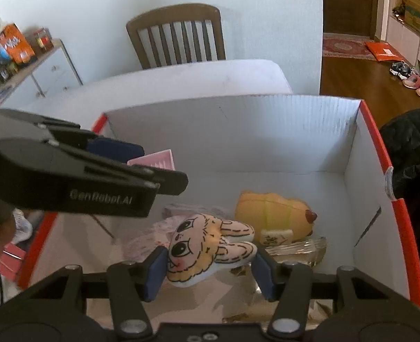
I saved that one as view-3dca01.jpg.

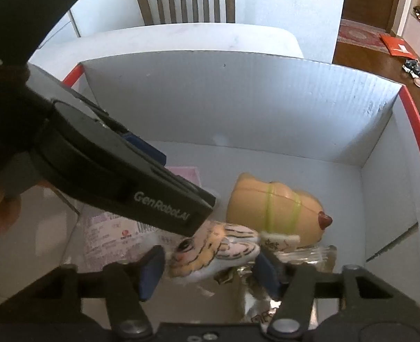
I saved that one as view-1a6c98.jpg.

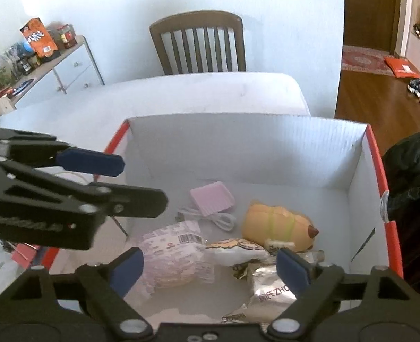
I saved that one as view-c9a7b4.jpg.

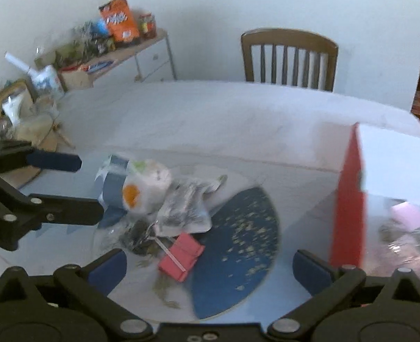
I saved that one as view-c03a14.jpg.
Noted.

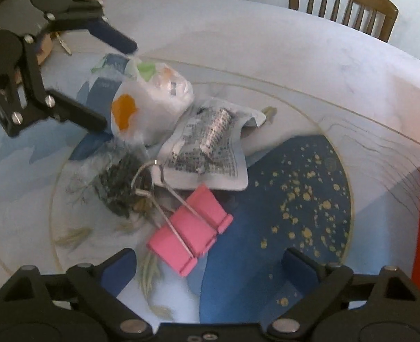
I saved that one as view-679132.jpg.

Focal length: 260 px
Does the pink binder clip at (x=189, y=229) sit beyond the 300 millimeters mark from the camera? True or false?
False.
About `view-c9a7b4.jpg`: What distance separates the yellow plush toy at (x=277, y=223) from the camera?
Somewhere near 239 millimeters.
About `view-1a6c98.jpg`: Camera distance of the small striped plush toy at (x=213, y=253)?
It's about 123 millimeters away.
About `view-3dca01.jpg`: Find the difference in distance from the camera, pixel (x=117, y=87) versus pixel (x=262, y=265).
Just about 446 millimeters.
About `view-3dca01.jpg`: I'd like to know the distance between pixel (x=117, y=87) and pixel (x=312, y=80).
Somewhere around 1043 millimeters.
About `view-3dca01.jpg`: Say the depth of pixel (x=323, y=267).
About 222 millimeters from the camera.
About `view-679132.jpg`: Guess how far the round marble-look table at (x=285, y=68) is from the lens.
I'd say 292 millimeters.
